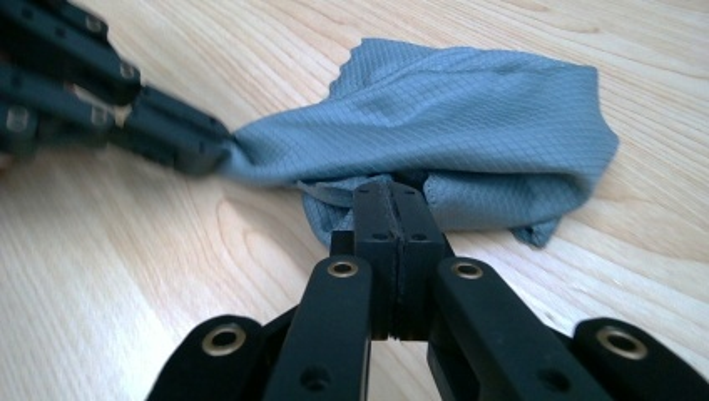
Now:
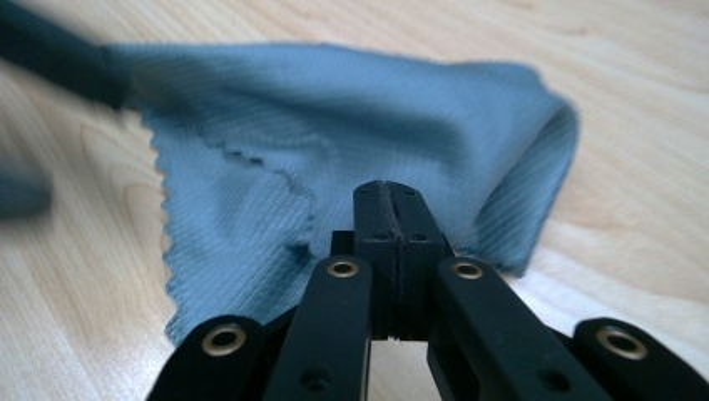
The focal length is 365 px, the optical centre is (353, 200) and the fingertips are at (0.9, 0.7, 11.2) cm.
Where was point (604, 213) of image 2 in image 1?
[617, 186]
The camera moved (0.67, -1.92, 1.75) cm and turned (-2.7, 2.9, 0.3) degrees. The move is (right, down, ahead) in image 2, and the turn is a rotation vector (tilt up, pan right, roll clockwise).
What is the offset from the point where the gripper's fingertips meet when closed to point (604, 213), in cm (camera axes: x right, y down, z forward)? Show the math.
Match in image 1: (617, 186)
Lens distortion: small
With the camera's turn undone = (617, 186) rotated by (2.7, -2.9, -0.3) degrees = (590, 168)
Shift in y = 168 - 213 = -45 px
Pixels from centre = 168 - 200 = -32 px
Depth = (focal length * move down - pixels from centre * move ahead) / shift = (365 * (-1.92) - (-32) * 1.75) / (-45) = (-700.8 - (-56)) / (-45) = -644.8 / (-45) = 14.3 cm
Right of the camera = (x - centre x) * depth / focal length = (604 - 353) * 14.3 / 365 = 9.8 cm
Down from the camera = (y - centre y) * depth / focal length = (213 - 200) * 14.3 / 365 = 0.5 cm
From the fingertips = (right, down, depth) - fingertips = (9.8, 0.5, 14.3) - (0.9, 0.7, 11.2) = (8.9, -0.2, 3.1) cm
If I closed now, would that point be between the fingertips? no
